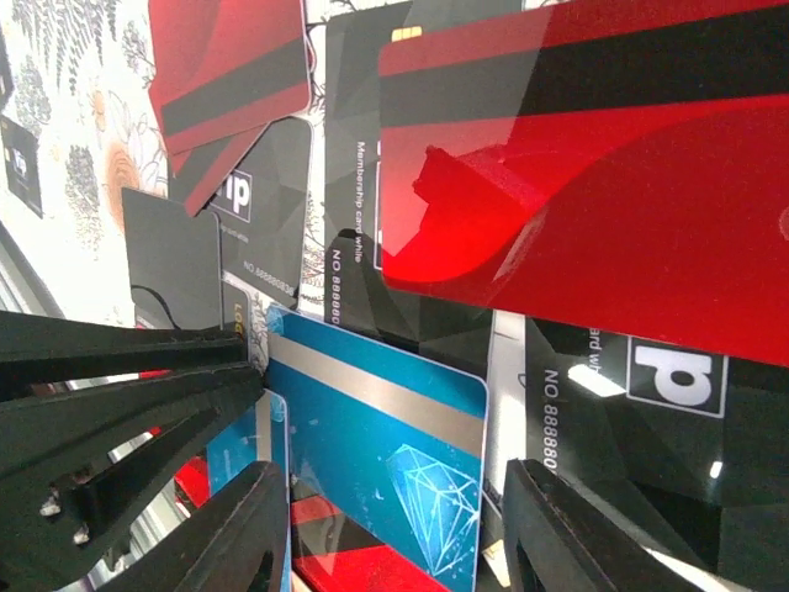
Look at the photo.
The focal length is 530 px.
**If the red card at (633, 142) is pushed straight away from the thin card at (360, 389), which way does the red card at (633, 142) slide in the image, left or right?**
Right

**Would it be incorrect to say the plain black card at (255, 204) sits farther from the lens than the red card at (633, 142)?**
No

**Suppose a tracker confused the two and placed the plain black card at (255, 204) at the red card at (633, 142)'s location. In the image, is its error toward the left or right?**
Right

**A caption banner slides in from one edge of the photo. From which edge, top or bottom, must it come to cover the thin card at (360, 389) before the red card at (633, 142)?**
Bottom

